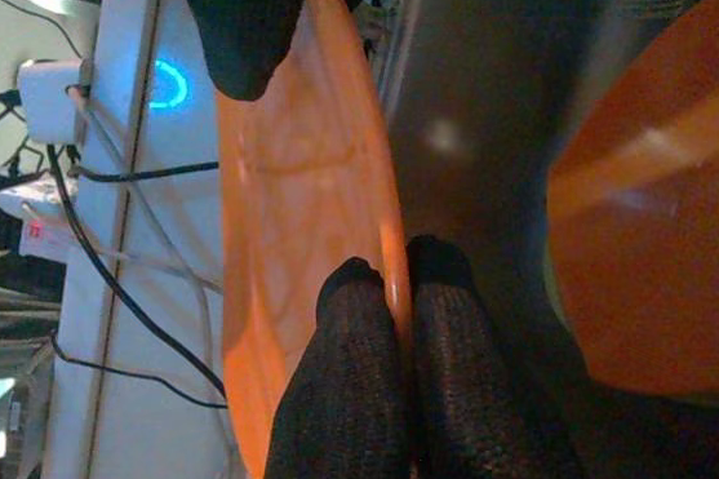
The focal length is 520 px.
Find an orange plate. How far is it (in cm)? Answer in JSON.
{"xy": [655, 185], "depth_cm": 31.0}
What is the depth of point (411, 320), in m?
0.08
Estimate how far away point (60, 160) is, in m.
0.47
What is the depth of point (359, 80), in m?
0.10
